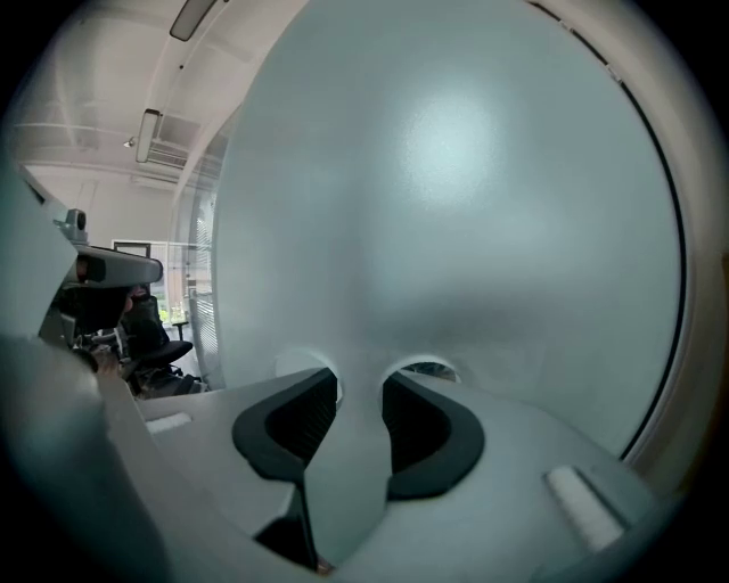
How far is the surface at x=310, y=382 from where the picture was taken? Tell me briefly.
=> I'd estimate 7.8 centimeters.
